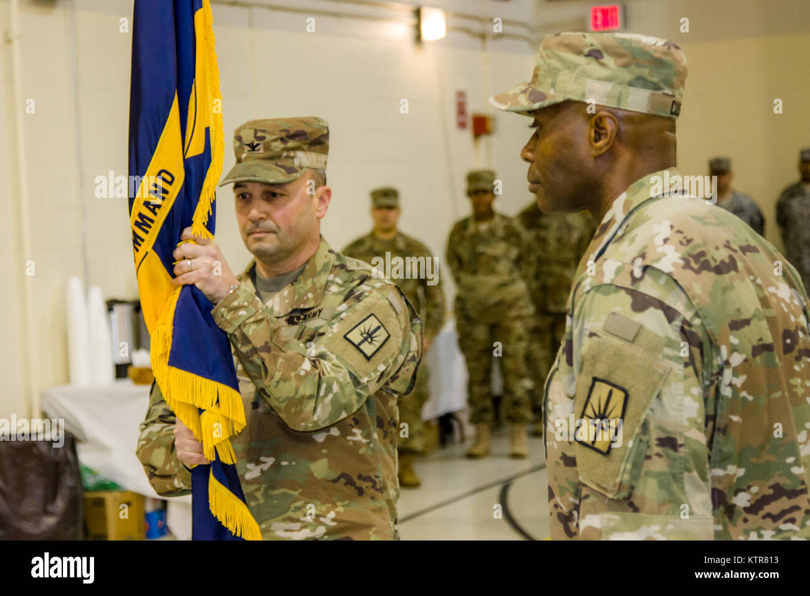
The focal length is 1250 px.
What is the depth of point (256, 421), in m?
2.048
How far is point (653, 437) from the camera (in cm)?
152.8
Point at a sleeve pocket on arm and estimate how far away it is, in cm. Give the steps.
Position in the image: (615, 413)
Edge pixels: (605, 495), (621, 341)
Apparent size = √((621 − 605)² + (495 − 341)²) = 155 px
Real size ≈ 19.0 cm
Distance = focal length × real size / apparent size = 1250 × 19.0 / 155 = 153.2 cm
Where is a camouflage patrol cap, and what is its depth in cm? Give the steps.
Position in the image: (602, 74)
Edge pixels: (489, 98), (685, 69)
Apparent size = √((685 − 489)² + (98 − 69)²) = 198 px
Real size ≈ 26.0 cm
Distance = focal length × real size / apparent size = 1250 × 26.0 / 198 = 164.1 cm
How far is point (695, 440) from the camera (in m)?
1.525
